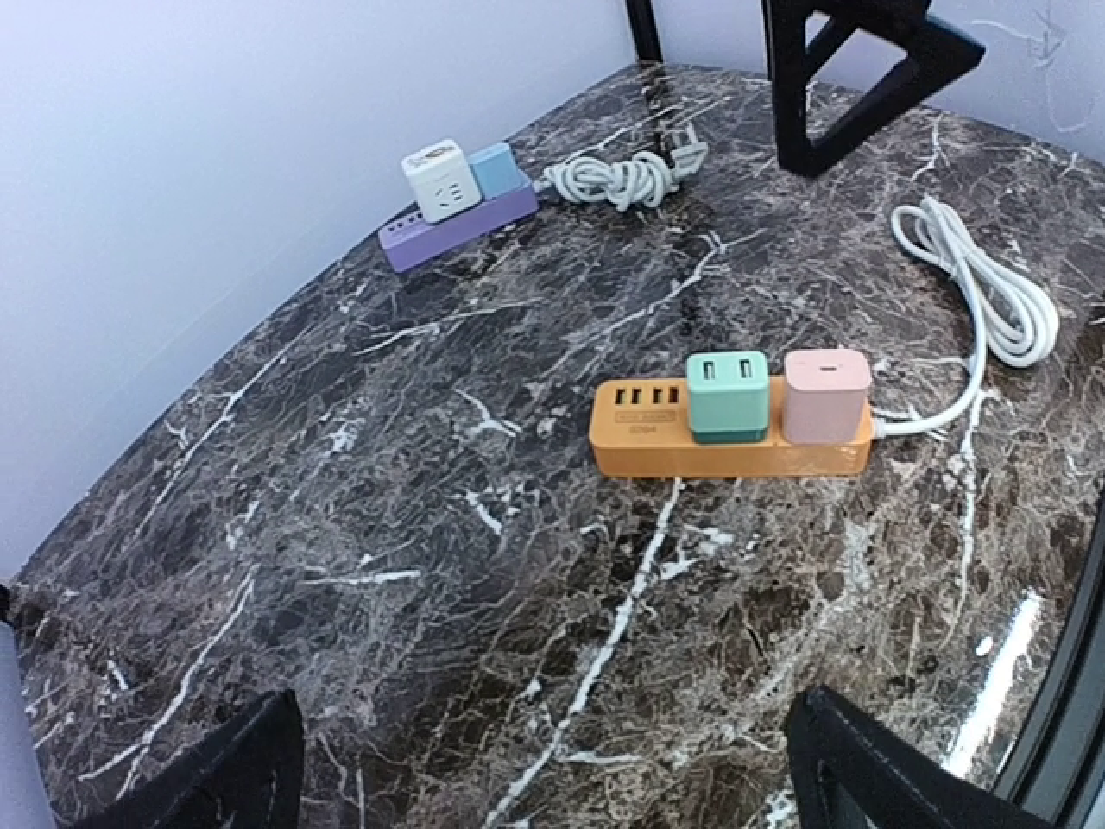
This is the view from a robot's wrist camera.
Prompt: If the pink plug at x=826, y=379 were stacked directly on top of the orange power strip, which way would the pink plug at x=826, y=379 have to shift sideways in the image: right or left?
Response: left

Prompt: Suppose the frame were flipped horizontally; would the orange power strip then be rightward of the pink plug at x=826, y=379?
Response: yes

